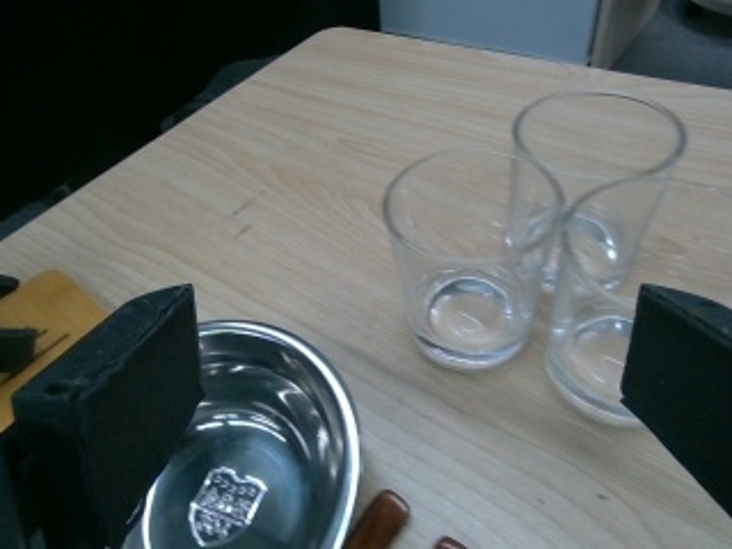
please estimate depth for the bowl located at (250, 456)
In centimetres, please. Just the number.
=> 22.8
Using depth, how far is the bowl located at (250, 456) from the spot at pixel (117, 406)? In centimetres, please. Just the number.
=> 17.7
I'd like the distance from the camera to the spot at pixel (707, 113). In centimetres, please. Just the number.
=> 35.8
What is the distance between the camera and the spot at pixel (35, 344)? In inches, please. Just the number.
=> 11.3
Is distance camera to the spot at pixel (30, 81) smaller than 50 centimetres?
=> no
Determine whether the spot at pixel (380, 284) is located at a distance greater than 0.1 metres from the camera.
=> yes
